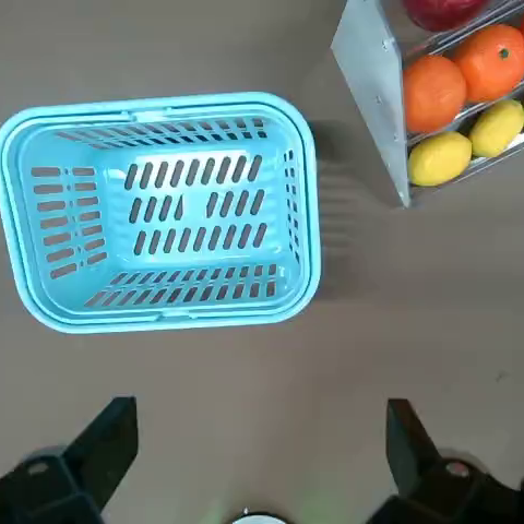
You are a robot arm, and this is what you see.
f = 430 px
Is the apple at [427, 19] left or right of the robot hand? right
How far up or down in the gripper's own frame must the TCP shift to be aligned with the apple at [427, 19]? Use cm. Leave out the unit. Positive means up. 22.7
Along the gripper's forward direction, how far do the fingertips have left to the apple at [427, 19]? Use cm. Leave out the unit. 21.5
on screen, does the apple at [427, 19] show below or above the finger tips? above
